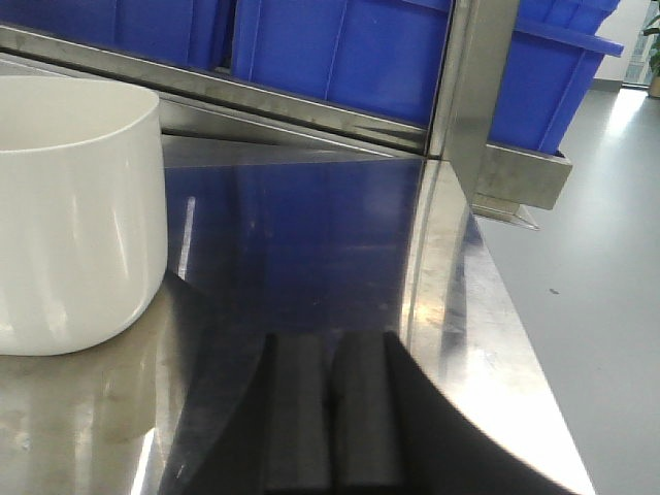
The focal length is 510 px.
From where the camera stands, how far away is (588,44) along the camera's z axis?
0.603m

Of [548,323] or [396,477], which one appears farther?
[548,323]

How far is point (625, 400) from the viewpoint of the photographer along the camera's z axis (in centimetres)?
135.6

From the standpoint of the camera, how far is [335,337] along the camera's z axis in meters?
0.307

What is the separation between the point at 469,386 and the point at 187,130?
18.61 inches

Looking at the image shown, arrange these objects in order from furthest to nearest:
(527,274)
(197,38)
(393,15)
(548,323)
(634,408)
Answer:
(527,274), (548,323), (634,408), (197,38), (393,15)

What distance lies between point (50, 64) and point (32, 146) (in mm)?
378

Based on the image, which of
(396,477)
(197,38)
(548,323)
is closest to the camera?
(396,477)

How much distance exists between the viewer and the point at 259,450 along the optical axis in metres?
0.072

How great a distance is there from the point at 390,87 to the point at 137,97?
0.351 m

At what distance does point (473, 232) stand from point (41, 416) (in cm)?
34.7

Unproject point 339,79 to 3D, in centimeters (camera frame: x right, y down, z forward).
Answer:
(1.2, -17.8, 60.1)

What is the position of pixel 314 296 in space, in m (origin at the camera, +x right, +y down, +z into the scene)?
(-0.010, 0.045, 0.345)

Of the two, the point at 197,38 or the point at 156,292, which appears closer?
the point at 156,292

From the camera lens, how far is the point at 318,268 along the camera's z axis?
0.377 metres

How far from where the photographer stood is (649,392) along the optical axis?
137.4cm

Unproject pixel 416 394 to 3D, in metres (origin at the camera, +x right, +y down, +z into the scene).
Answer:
(0.014, 0.027, 0.084)

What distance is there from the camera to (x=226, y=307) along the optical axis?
32.4 centimetres

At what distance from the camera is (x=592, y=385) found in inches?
55.02

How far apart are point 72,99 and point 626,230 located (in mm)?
2490

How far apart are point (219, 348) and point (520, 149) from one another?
0.530 m

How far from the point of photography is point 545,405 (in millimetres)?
270

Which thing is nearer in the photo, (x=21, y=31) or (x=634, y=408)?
(x=21, y=31)
